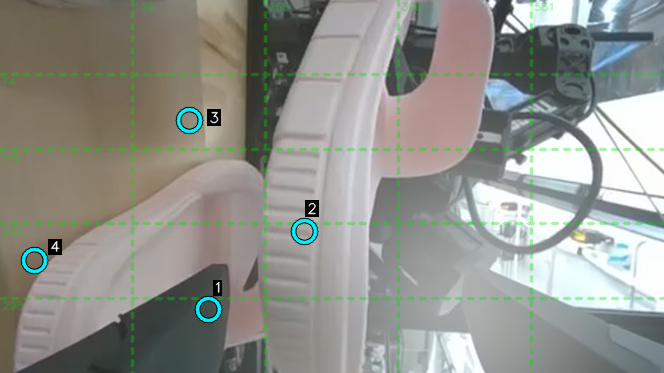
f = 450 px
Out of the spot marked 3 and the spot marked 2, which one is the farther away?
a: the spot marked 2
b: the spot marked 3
b: the spot marked 3
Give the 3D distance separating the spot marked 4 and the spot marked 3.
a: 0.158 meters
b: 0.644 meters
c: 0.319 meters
a: 0.158 meters
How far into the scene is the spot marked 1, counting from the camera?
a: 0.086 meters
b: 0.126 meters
a: 0.086 meters
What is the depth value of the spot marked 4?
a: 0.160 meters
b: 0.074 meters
a: 0.160 meters
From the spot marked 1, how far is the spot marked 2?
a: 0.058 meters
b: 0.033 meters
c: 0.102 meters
b: 0.033 meters
